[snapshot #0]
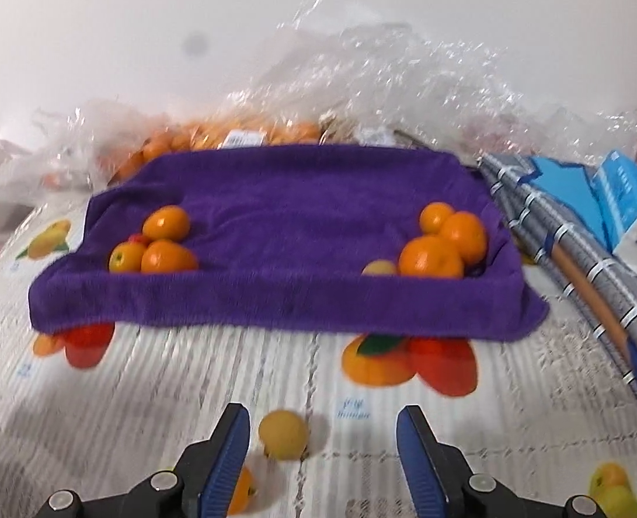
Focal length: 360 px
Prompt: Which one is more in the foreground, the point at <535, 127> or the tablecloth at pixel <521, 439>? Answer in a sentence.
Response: Looking at the point at <535, 127> and the tablecloth at pixel <521, 439>, what sits nearer the lens is the tablecloth at pixel <521, 439>.

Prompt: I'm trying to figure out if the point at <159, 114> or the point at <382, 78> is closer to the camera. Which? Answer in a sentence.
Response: Measured from the camera, the closer of the point at <159, 114> and the point at <382, 78> is the point at <382, 78>.

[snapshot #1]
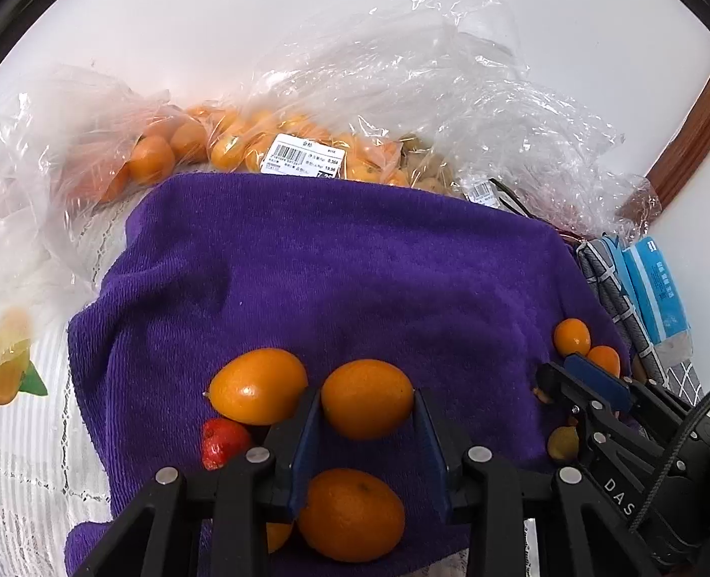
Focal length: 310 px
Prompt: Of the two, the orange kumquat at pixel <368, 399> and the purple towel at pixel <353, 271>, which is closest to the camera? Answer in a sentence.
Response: Checking the orange kumquat at pixel <368, 399> against the purple towel at pixel <353, 271>, the one with less depth is the orange kumquat.

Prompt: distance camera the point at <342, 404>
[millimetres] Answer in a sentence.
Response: In this image, the depth of the point at <342, 404> is roughly 104mm.

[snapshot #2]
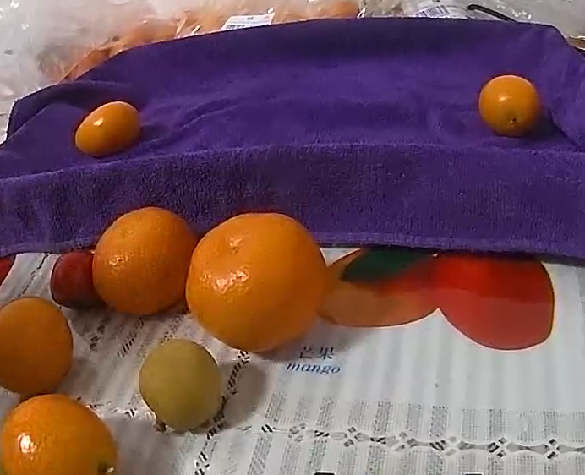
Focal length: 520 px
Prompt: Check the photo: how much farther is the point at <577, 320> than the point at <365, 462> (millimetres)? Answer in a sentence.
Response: Seen from the camera, the point at <577, 320> lies further off than the point at <365, 462> by about 24mm.

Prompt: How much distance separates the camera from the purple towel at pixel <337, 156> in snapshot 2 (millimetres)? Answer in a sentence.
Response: The purple towel at pixel <337, 156> in snapshot 2 appears at a camera distance of 185mm.

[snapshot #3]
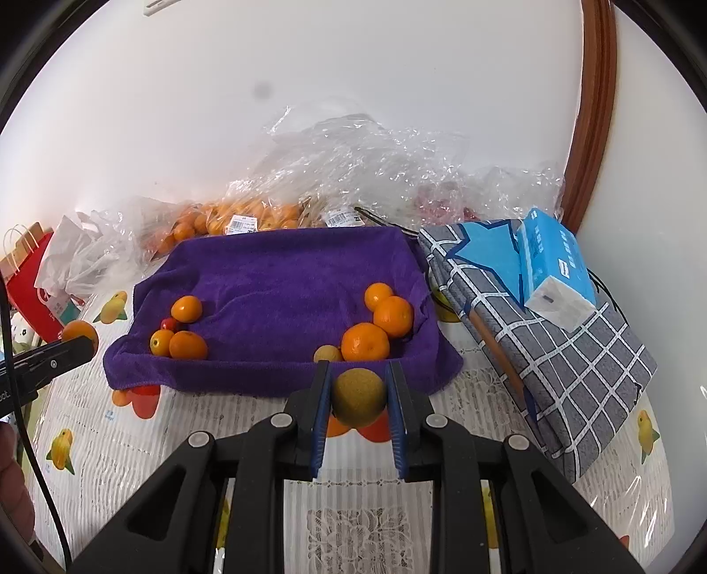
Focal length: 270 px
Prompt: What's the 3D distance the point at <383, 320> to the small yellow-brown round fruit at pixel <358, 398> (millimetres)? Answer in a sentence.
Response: In the real scene, the point at <383, 320> and the small yellow-brown round fruit at pixel <358, 398> are separated by 150mm, point to point.

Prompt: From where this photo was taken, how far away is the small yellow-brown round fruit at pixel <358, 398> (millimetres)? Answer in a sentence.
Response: In camera coordinates, the small yellow-brown round fruit at pixel <358, 398> has a depth of 103mm.

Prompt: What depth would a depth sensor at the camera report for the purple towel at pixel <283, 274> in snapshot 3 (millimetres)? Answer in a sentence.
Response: From the look of it, the purple towel at pixel <283, 274> in snapshot 3 is 341mm from the camera.

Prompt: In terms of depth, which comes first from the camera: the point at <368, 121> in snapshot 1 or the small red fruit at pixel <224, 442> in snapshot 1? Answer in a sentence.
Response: Between the small red fruit at pixel <224, 442> in snapshot 1 and the point at <368, 121> in snapshot 1, the nearer to the camera turns out to be the small red fruit at pixel <224, 442> in snapshot 1.

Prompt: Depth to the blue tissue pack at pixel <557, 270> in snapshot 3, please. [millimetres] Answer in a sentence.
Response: The blue tissue pack at pixel <557, 270> in snapshot 3 appears at a camera distance of 234mm.

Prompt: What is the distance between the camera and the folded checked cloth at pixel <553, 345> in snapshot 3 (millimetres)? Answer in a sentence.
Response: The camera is separated from the folded checked cloth at pixel <553, 345> in snapshot 3 by 239mm.

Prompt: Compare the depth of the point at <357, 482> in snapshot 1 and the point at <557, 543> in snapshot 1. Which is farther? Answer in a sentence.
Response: Between the point at <357, 482> in snapshot 1 and the point at <557, 543> in snapshot 1, the one lying at greater depth is the point at <357, 482> in snapshot 1.

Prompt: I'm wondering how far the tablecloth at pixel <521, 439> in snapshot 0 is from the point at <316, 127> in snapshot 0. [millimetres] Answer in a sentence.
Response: The distance of the point at <316, 127> in snapshot 0 from the tablecloth at pixel <521, 439> in snapshot 0 is about 389mm.

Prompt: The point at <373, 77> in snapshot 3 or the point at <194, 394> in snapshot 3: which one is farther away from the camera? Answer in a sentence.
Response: As for the point at <373, 77> in snapshot 3 and the point at <194, 394> in snapshot 3, the farther away is the point at <373, 77> in snapshot 3.

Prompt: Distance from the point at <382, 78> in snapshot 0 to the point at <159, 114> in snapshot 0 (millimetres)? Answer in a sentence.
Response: The direct distance between the point at <159, 114> in snapshot 0 and the point at <382, 78> in snapshot 0 works out to 332mm.

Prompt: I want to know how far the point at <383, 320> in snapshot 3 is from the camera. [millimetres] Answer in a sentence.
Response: The camera sees the point at <383, 320> in snapshot 3 at a depth of 250mm.

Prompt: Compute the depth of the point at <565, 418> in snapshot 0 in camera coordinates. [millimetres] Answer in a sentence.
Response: The point at <565, 418> in snapshot 0 is at a depth of 163mm.

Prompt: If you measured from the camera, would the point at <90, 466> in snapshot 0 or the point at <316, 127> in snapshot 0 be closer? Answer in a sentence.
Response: Comparing the point at <90, 466> in snapshot 0 with the point at <316, 127> in snapshot 0, the nearer to the camera is the point at <90, 466> in snapshot 0.

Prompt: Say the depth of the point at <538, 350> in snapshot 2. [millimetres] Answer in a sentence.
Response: The point at <538, 350> in snapshot 2 lies at roughly 144mm from the camera.

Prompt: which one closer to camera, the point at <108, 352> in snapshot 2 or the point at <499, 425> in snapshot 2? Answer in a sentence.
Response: Between the point at <108, 352> in snapshot 2 and the point at <499, 425> in snapshot 2, the one closer to the camera is the point at <499, 425> in snapshot 2.

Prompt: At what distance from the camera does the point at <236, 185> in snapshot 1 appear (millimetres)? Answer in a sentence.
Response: From the lens, the point at <236, 185> in snapshot 1 is about 170mm away.

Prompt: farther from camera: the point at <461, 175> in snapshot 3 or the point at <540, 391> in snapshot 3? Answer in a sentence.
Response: When the point at <461, 175> in snapshot 3 and the point at <540, 391> in snapshot 3 are compared by camera distance, the farther is the point at <461, 175> in snapshot 3.

